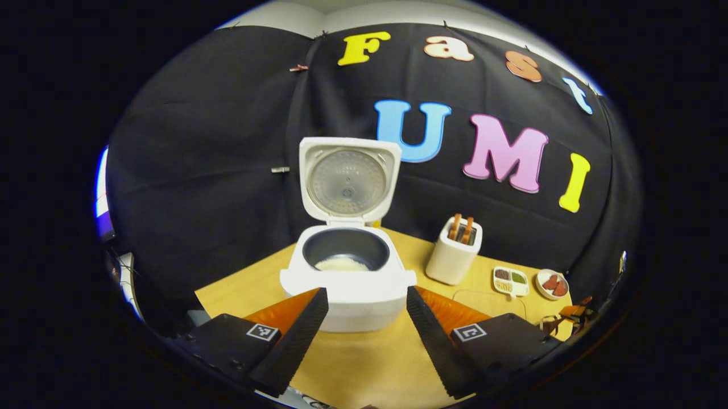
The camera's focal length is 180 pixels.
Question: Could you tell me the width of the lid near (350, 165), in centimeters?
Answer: 23.6

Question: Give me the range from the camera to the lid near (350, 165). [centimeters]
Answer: 41.7

